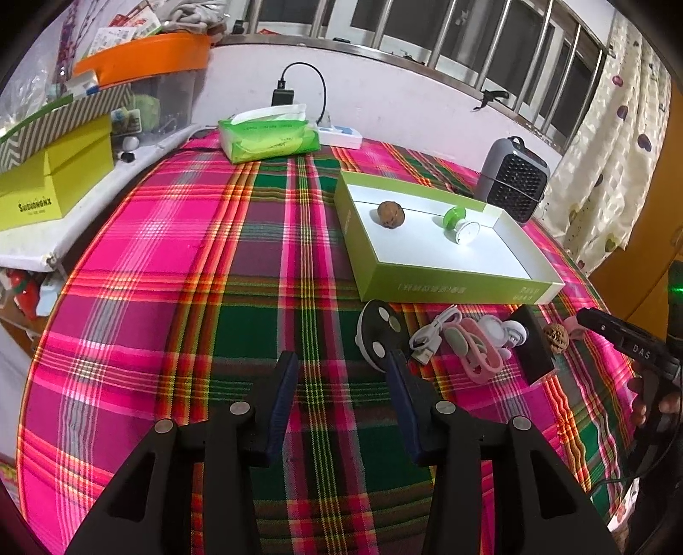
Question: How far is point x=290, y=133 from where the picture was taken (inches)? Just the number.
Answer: 12

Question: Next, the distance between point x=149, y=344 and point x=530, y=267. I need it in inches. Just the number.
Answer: 15

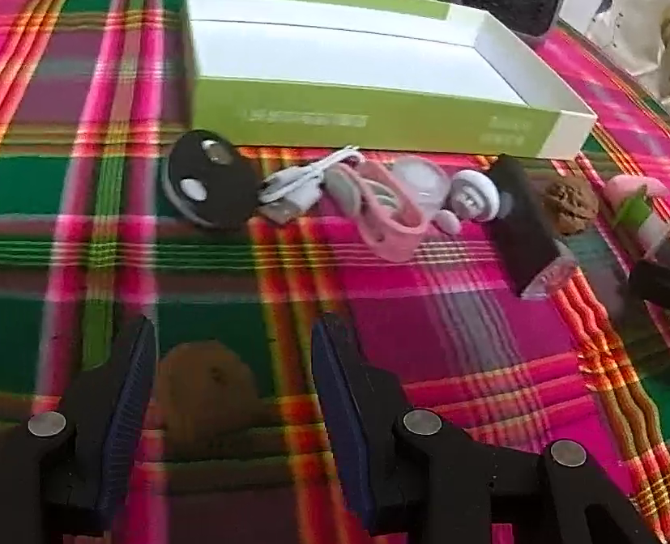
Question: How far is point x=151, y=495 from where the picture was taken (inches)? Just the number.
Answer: 5

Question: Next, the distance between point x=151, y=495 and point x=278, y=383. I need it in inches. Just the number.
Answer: 2

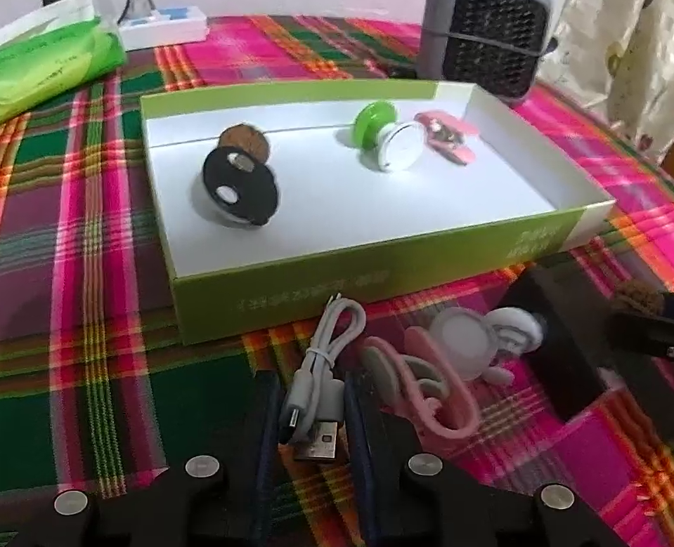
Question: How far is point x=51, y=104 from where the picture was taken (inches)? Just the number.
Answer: 10

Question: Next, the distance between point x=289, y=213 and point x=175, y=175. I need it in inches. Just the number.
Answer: 3

